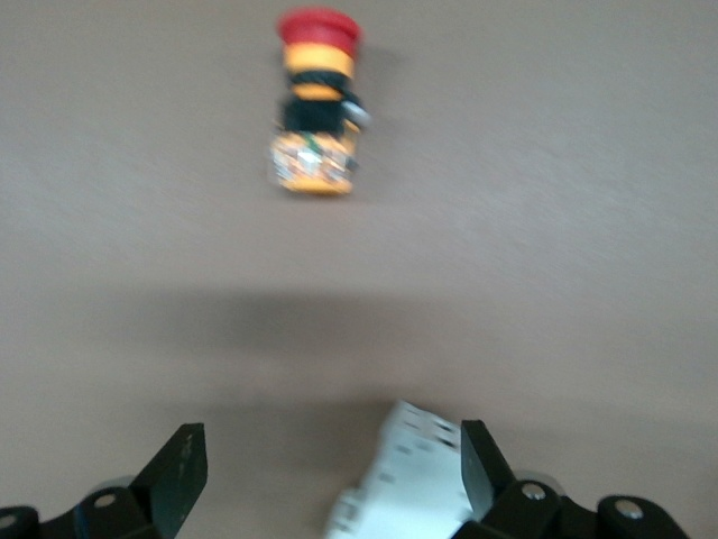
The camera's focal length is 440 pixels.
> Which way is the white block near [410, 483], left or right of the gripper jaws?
Right, judging by the image.
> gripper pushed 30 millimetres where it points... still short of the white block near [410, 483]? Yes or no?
No
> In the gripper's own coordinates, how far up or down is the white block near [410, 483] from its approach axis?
Move the gripper 35 millimetres down.
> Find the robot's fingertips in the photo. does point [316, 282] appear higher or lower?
Point [316, 282] is higher in the photo.
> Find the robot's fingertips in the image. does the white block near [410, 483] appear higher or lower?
The white block near [410, 483] is lower in the image.
